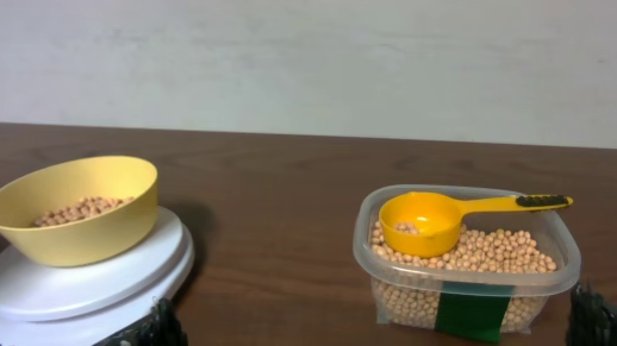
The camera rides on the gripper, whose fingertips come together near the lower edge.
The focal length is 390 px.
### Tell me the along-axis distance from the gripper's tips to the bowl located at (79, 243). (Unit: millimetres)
around 164 millimetres

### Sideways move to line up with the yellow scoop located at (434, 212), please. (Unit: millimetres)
right: 56 millimetres

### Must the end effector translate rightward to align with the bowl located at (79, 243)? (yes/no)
no

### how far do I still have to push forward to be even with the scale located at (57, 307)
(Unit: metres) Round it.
around 0.14 metres

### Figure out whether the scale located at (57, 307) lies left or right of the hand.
left

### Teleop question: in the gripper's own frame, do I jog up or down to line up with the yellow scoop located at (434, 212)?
down

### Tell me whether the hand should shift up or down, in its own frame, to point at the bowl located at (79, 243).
down

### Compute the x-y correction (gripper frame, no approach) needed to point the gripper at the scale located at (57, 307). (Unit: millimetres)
left: 214 millimetres and down: 107 millimetres

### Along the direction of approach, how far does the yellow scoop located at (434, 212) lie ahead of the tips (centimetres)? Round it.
around 22 centimetres

